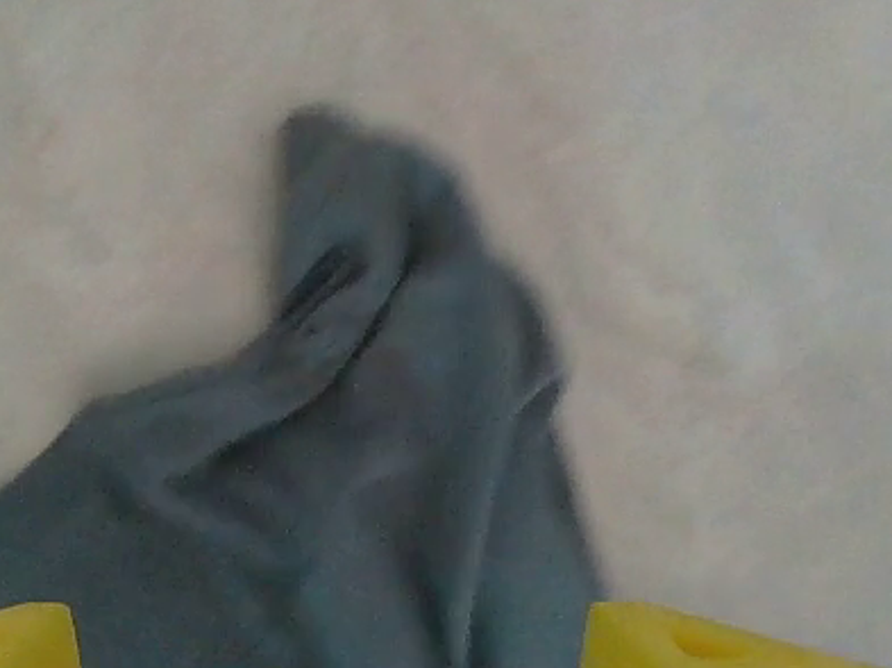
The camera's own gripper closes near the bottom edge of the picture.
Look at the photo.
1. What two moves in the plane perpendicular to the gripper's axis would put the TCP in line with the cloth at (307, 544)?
Left: 0.5 centimeters / down: 9.7 centimeters
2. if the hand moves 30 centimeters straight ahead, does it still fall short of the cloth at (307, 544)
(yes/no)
No
